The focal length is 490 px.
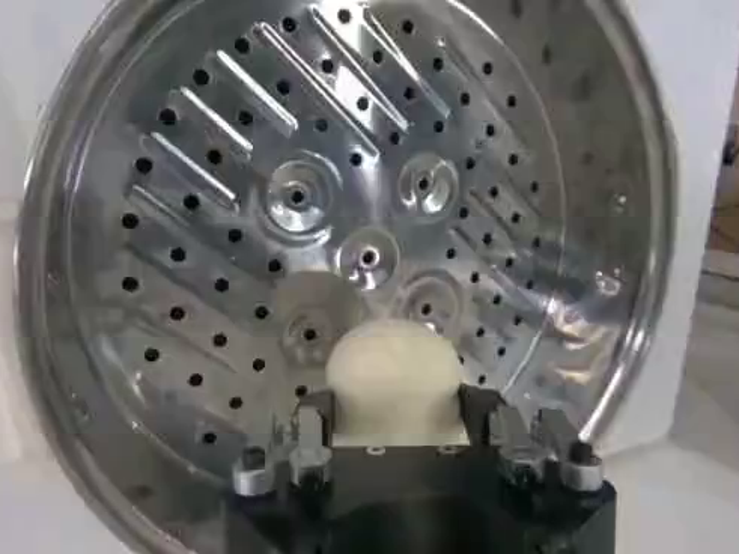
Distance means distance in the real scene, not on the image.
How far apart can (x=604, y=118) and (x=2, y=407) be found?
29.9cm

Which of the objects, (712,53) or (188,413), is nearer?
(188,413)

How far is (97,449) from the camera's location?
0.550 feet

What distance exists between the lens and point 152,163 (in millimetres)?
212

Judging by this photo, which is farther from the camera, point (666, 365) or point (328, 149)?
point (666, 365)

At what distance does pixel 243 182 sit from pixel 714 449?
0.752 metres

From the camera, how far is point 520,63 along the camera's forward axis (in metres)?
0.280

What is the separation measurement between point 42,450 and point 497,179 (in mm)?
256

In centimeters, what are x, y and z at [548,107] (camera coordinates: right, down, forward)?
(10.7, -10.1, 29.2)

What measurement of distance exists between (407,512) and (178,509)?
130 mm

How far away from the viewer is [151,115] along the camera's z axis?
0.674ft

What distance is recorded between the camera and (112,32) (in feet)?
0.441

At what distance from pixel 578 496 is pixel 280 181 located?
183mm

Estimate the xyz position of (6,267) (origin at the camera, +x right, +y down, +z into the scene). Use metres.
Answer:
(-0.118, -0.003, 0.159)

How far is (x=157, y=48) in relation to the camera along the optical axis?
0.623ft

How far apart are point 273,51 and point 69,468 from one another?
18.3cm

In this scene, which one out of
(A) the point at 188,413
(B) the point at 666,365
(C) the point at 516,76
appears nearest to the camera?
(A) the point at 188,413

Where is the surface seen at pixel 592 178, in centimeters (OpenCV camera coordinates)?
(13.4, -5.9, 29.2)

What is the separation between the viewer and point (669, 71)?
1.751 feet

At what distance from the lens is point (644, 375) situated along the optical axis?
638mm

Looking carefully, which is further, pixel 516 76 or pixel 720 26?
pixel 720 26

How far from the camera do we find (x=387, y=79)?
24.8 cm

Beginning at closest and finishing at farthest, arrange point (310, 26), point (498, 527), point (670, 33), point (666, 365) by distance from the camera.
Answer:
point (498, 527) → point (310, 26) → point (670, 33) → point (666, 365)
